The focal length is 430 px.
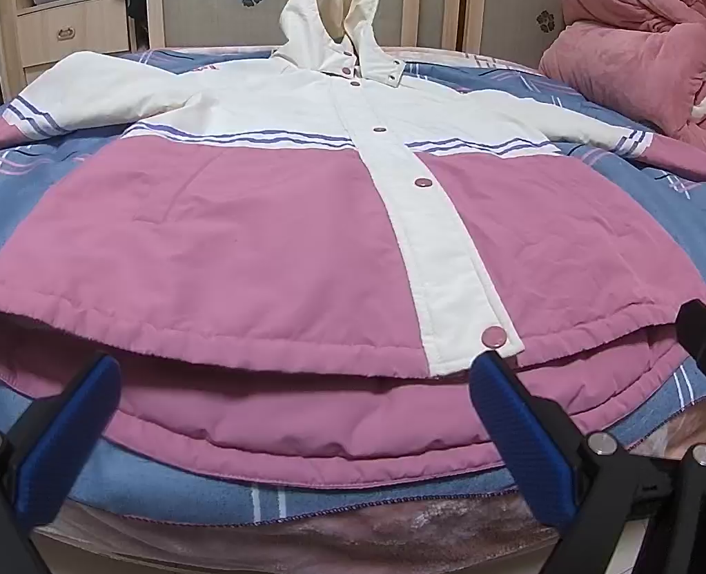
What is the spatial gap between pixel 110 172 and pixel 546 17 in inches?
55.26

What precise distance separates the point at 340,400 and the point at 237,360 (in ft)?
0.138

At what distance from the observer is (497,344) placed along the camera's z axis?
18.1cm

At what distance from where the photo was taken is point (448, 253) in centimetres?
22.2

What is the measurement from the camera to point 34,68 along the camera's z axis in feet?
3.242

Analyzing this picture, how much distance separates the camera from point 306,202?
0.248 metres

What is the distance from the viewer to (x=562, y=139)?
50.0 cm

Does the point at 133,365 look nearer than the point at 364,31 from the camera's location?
Yes

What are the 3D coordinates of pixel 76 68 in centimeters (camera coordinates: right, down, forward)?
(-33.3, -26.1, 38.5)

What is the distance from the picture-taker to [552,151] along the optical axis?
40.5 cm

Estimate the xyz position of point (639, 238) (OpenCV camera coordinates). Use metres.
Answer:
(0.215, -0.027, 0.262)

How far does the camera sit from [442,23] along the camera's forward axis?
1.100 meters

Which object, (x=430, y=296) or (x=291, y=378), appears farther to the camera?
(x=430, y=296)

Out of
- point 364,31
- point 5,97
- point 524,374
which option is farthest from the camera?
point 5,97

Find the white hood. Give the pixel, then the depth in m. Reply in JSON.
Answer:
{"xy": [335, 15], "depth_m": 0.680}

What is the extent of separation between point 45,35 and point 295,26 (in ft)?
3.456

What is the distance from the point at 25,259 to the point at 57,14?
1.364m

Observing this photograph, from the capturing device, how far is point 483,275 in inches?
8.44
